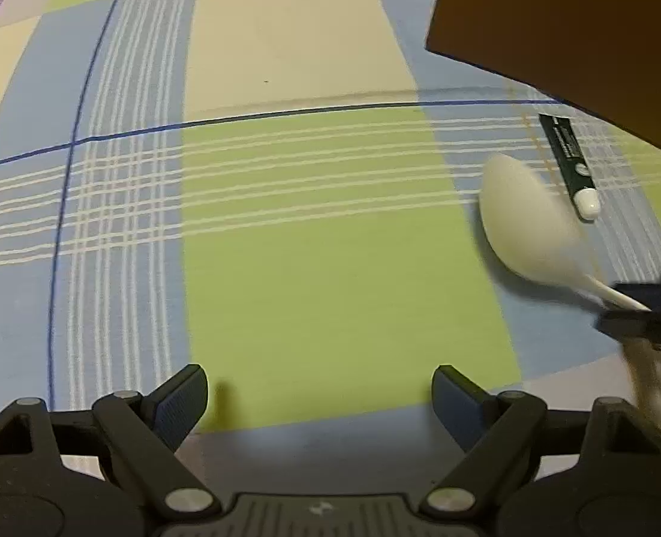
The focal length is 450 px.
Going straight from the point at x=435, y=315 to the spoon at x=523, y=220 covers 2.3 in.
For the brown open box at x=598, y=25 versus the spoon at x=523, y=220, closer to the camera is the spoon.
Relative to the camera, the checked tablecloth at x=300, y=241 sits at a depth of 8.4 in.
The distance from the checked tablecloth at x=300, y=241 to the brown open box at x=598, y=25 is 8.8 in.
